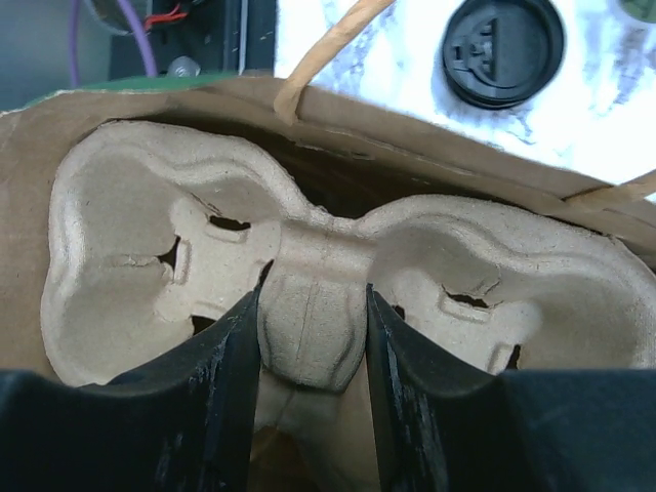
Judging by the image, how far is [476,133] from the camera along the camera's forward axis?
34.4cm

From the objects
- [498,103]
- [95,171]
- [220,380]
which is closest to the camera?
[220,380]

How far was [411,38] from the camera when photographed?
0.35m

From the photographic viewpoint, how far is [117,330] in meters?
0.17

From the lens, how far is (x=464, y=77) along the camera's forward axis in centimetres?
32.1

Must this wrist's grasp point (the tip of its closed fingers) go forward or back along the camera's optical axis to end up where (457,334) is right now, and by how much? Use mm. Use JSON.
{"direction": "forward", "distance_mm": 25}

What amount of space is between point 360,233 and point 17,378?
4.31 inches

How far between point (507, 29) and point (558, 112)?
81 mm

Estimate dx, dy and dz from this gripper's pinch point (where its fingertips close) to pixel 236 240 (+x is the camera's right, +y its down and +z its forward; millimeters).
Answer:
(-36, -23, 29)

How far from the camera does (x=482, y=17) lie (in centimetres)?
31.8

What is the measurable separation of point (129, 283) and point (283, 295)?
0.285 feet

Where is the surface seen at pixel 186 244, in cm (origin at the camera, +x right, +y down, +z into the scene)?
(-6.6, -0.2, 18.2)

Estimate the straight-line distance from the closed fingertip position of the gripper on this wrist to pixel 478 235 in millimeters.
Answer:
63

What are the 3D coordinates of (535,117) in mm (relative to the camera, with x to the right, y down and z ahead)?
(174, -111, 338)

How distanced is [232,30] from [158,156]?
0.885ft

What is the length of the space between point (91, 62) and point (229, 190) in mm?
337

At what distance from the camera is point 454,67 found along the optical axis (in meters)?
0.32

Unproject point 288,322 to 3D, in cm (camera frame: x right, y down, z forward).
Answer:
(-1.3, 2.4, 12.9)

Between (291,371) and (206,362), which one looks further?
(291,371)

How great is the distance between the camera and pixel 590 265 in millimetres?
142

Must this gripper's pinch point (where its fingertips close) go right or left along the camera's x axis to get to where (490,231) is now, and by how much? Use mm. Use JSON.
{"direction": "right", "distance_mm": 63}

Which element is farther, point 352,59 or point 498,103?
point 352,59

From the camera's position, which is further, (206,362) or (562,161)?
(562,161)

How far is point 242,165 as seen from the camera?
143 mm

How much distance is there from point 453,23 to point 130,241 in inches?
11.59

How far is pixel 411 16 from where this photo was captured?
1.144ft

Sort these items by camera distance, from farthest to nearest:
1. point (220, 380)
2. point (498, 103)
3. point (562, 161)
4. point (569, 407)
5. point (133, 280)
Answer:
point (562, 161)
point (498, 103)
point (133, 280)
point (220, 380)
point (569, 407)
